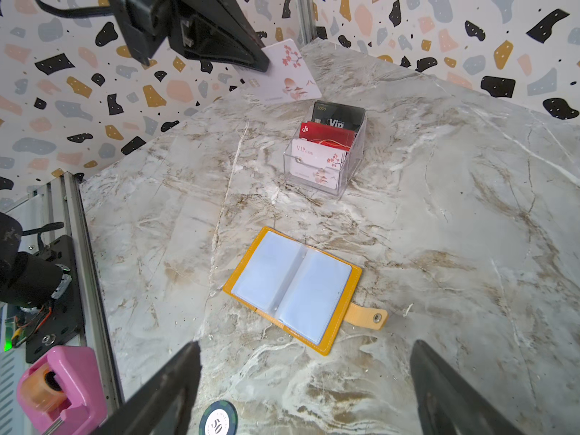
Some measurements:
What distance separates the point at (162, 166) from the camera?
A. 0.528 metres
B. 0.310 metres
A.
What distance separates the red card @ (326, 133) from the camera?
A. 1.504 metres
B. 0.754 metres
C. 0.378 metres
C.
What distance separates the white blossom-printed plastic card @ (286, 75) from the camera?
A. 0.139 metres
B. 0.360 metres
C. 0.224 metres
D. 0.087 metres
C.
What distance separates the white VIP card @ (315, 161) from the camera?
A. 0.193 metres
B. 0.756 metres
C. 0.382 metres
C.
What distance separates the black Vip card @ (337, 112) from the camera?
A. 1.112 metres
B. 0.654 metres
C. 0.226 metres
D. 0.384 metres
D.
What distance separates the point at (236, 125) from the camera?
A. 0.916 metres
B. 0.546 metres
B.
